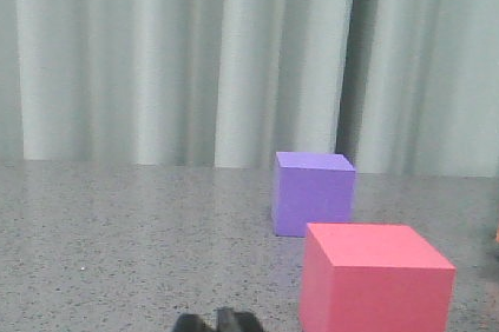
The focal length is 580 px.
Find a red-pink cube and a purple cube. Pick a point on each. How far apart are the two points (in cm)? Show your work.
Red-pink cube: pixel (375, 281), depth ≈ 28.1 cm
Purple cube: pixel (313, 184), depth ≈ 47.3 cm
Offset across the image ≈ 5.9 cm
Depth offset = 47.3 − 28.1 = 19.2 cm
Distance = √(offset across the image² + depth offset²) = √(5.9² + 19.2²) = 20.1 cm
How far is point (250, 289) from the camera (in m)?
0.388
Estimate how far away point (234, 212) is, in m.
0.544
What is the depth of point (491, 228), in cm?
53.2
